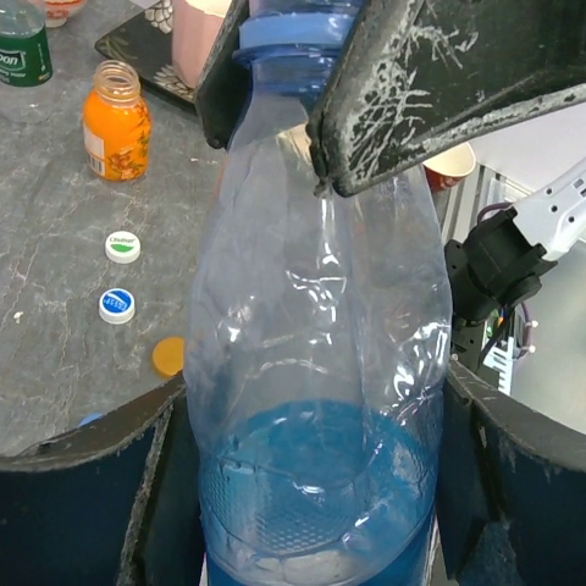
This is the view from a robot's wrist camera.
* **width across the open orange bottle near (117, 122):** 2.5 in
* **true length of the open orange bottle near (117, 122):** 4.6 in
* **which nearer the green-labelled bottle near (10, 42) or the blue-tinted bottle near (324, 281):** The blue-tinted bottle
